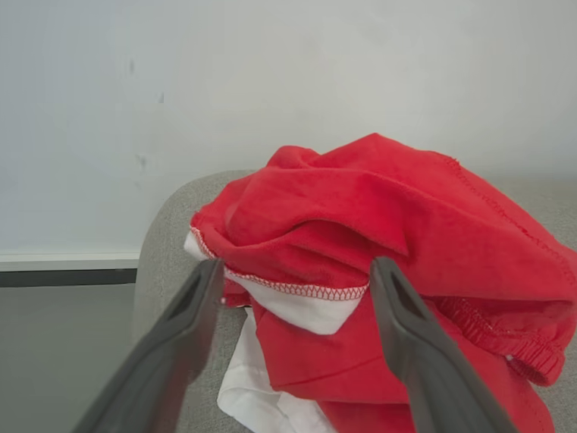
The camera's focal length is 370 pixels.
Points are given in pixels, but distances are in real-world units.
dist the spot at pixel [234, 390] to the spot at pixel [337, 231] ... 126 millimetres
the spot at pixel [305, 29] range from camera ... 430 millimetres
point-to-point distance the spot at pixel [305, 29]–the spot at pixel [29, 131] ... 353 millimetres
